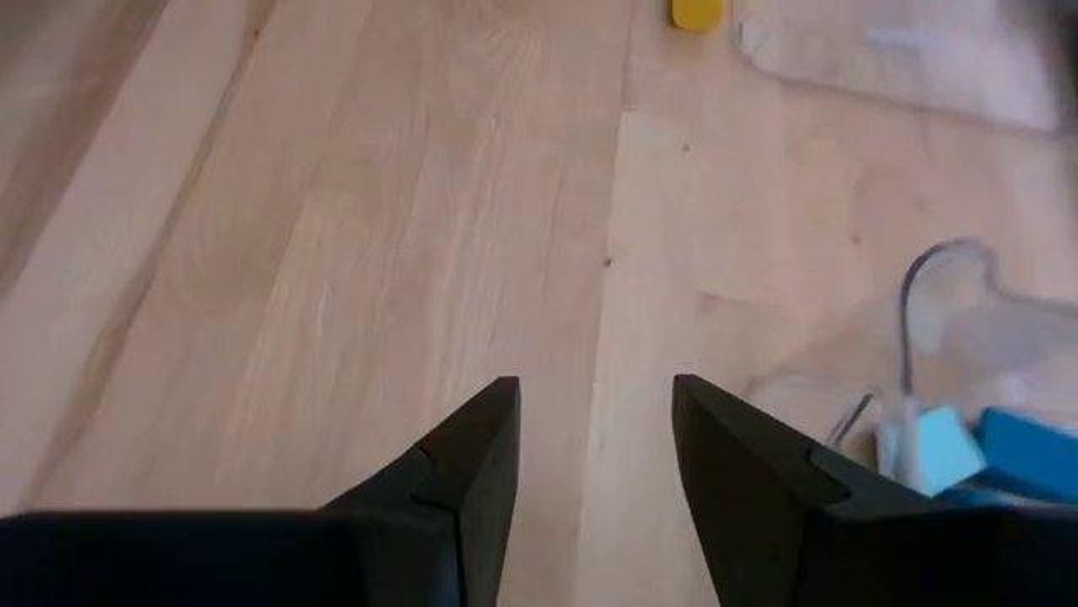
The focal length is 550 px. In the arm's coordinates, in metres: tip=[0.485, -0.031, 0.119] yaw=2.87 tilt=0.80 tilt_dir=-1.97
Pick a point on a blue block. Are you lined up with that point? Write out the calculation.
Blue block: at (1031, 454)
Spot straight below the gripper: (529, 481)
Gap right in the image ≈ 0.211 m
Gap up in the image ≈ 0.012 m
Image right, in the arm's axes = (cos(yaw), sin(yaw)) = (cos(2.87), sin(2.87)) = (-0.963, 0.268)
Image up, in the arm's axes = (-sin(yaw), cos(yaw)) = (-0.268, -0.963)
Move = gap right × image right + gap up × image up = 0.211 × (-0.963, 0.268) + 0.012 × (-0.268, -0.963) = (-0.206, 0.045) m
Goal = tip + move = (0.485, -0.031) + (-0.206, 0.045) = (0.279, 0.014) m
Length of the move = √((-0.206)² + 0.045²) = 0.211 m
Lined up (within 0.02 m)? 0.211 ≥ 0.02, so no
